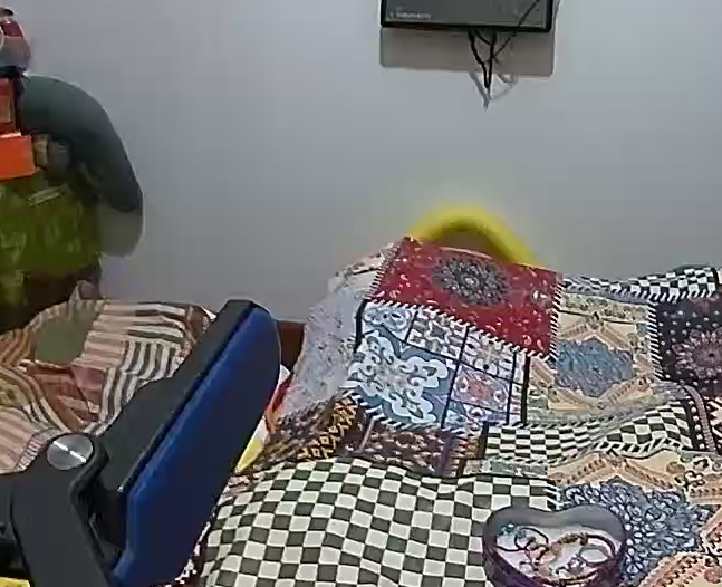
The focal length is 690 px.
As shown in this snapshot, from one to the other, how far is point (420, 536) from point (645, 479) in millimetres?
204

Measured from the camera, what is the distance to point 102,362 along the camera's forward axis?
1161 mm

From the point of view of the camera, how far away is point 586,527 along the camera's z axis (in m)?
0.470

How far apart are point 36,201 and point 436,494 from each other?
1418mm

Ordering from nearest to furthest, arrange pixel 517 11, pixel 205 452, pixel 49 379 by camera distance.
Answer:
pixel 205 452 → pixel 49 379 → pixel 517 11

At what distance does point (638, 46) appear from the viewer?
1.430 m

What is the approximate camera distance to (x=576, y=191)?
5.246ft

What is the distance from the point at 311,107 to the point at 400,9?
1.130ft

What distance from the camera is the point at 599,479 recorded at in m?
0.549

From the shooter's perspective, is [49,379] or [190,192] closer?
[49,379]

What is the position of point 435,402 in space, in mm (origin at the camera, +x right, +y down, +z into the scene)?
(78, 122, 759)

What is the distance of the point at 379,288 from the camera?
0.915 meters

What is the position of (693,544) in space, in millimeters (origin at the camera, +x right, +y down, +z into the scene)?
(221, 195, 435)

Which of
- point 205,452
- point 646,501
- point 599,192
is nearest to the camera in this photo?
point 205,452

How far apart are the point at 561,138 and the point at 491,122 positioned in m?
0.175

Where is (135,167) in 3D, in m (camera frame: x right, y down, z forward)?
(-0.645, -0.312, 1.845)

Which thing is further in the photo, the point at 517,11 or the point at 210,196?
the point at 210,196

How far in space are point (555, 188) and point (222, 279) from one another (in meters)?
0.939

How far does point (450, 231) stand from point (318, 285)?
0.393 m

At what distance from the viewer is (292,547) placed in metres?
0.492

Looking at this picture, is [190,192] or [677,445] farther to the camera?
[190,192]

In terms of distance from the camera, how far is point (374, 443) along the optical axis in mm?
637

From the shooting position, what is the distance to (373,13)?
1.551 m
